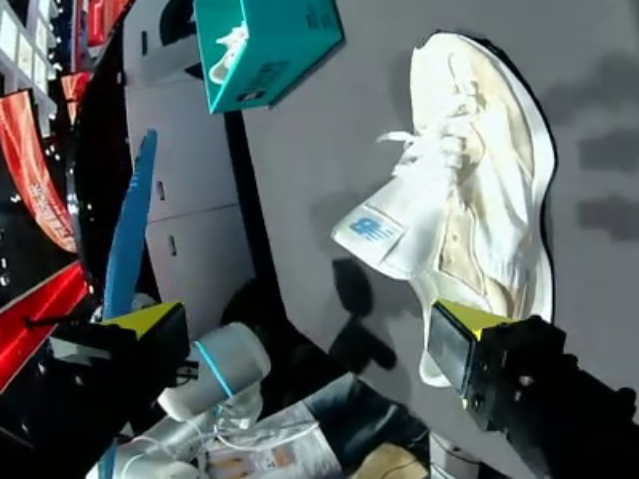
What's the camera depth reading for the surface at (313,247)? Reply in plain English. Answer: The surface at (313,247) has a depth from the camera of 0.72 meters.
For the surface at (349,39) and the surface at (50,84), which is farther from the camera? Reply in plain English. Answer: Of the surface at (349,39) and the surface at (50,84), the more distant from the viewpoint is the surface at (50,84).
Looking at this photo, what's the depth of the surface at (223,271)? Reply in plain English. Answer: The distance between the camera and the surface at (223,271) comes out to 2.56 meters.
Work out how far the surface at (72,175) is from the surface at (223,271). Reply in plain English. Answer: The 3D distance between the surface at (72,175) and the surface at (223,271) comes to 1.44 meters.
